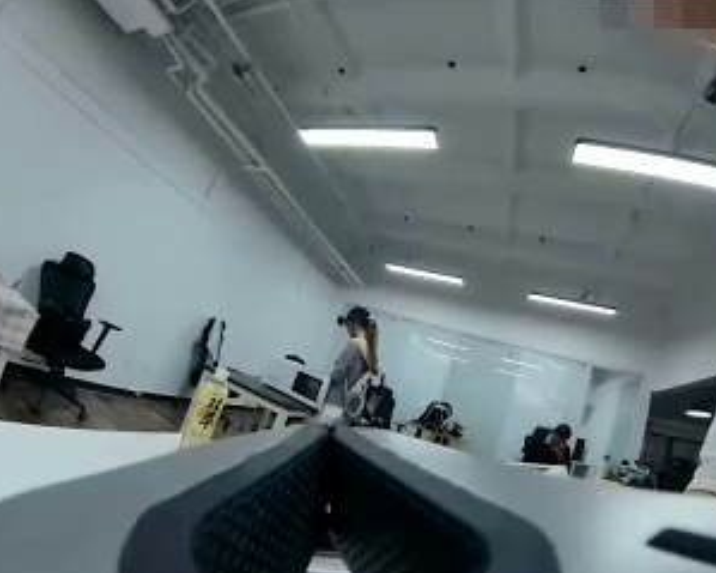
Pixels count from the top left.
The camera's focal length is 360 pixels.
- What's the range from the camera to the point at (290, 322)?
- Roughly 5.68 m from the viewpoint.
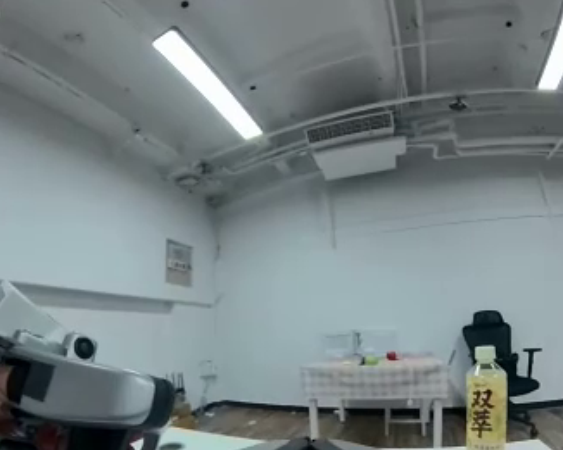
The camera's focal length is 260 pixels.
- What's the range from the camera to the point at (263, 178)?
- Roughly 3.87 m from the viewpoint.
